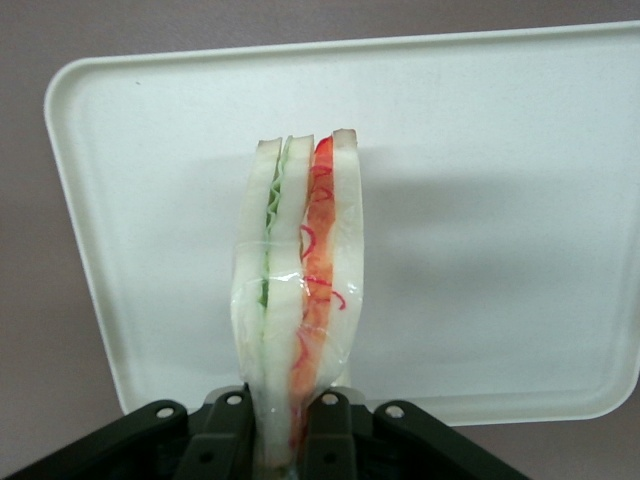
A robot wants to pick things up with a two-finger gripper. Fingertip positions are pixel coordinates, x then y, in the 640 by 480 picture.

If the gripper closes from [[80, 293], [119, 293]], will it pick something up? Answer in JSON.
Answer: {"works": true}

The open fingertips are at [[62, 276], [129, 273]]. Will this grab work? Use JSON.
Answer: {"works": true}

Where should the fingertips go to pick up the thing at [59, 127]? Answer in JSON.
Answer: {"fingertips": [[58, 227], [108, 222]]}

